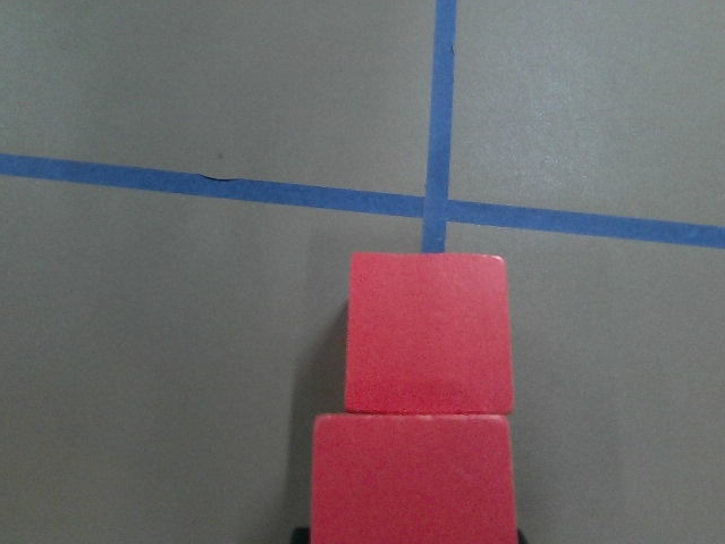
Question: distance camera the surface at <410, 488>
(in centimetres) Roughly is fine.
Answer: 14 centimetres

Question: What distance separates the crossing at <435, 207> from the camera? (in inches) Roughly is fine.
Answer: 9 inches

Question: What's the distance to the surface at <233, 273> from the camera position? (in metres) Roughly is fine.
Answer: 0.22 metres

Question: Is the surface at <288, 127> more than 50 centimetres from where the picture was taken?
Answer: no

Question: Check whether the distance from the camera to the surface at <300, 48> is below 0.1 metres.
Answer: no

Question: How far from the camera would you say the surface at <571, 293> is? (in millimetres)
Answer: 217 millimetres

